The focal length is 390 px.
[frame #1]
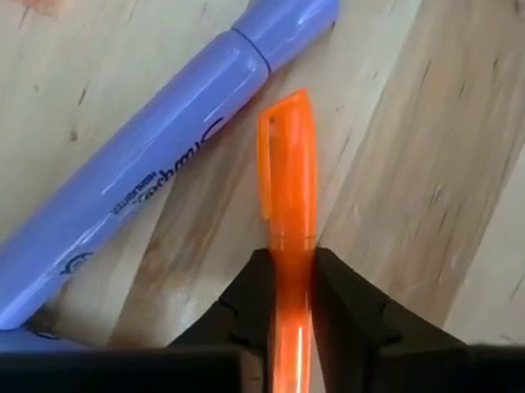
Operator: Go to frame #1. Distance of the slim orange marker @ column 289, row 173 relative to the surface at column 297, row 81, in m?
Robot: approximately 0.023 meters
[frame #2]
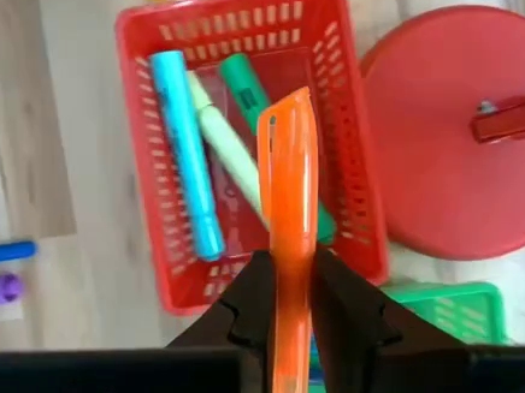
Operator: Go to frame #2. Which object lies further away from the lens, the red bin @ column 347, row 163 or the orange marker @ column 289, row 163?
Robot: the red bin
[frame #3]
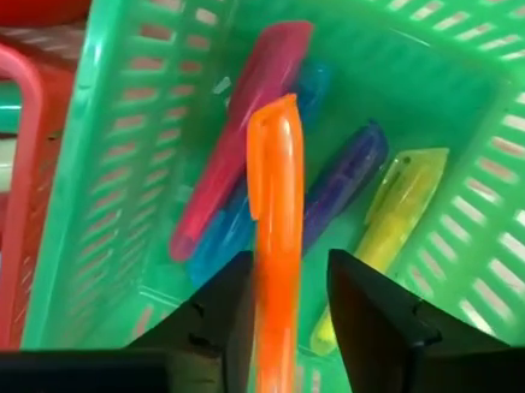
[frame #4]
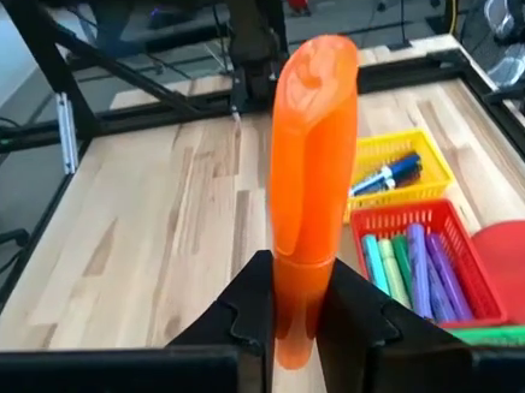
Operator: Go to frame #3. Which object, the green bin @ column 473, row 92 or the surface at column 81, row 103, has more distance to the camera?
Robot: the green bin @ column 473, row 92
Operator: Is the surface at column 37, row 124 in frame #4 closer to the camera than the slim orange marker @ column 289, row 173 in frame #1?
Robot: nope
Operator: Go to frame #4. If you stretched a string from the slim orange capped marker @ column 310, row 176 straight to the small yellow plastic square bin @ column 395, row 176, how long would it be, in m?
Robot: approximately 0.494 meters
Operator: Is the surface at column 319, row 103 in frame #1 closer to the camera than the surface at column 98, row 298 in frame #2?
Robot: yep
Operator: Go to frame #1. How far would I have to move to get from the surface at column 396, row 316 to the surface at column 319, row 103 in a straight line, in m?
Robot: approximately 0.053 meters
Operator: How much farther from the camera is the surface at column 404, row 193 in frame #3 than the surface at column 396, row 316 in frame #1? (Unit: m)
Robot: 0.058 meters
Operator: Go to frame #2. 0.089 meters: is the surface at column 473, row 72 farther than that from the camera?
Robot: yep
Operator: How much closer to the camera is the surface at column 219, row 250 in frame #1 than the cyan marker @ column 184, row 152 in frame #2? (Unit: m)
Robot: 0.117 meters
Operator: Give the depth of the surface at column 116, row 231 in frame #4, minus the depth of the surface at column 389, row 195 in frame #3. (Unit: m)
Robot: 0.459 meters
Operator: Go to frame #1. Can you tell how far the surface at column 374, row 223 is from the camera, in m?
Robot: approximately 0.101 meters
